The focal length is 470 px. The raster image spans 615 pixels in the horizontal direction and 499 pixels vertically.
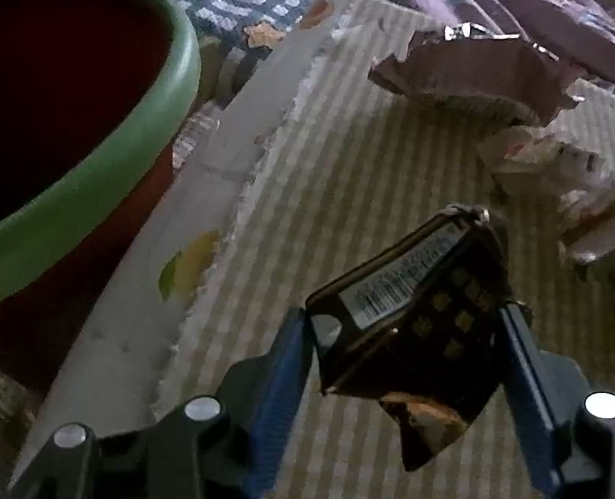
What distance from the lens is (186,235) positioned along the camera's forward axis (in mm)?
220

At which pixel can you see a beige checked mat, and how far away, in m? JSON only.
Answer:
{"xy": [349, 194], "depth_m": 0.242}

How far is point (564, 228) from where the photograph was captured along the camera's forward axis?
0.223 meters

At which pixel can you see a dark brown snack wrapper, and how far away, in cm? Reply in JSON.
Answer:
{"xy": [417, 317], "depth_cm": 10.3}

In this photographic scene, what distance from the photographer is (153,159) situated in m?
0.179

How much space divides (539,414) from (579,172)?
0.209m

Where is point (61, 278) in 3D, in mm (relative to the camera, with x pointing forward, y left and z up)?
(190, 112, -15)

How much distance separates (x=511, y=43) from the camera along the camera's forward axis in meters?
0.251

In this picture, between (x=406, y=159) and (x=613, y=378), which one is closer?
(x=613, y=378)

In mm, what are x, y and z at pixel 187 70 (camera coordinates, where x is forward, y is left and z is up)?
(199, 58, 79)

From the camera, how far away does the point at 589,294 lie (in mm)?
223

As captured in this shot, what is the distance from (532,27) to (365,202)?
40.22 inches

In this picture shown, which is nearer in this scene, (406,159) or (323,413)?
(323,413)

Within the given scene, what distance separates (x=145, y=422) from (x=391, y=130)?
208 millimetres

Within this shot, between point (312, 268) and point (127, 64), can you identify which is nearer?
point (312, 268)

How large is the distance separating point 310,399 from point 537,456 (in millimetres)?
122

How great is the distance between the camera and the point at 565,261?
234 mm

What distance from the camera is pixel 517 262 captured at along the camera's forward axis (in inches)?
9.09

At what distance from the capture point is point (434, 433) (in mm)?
104
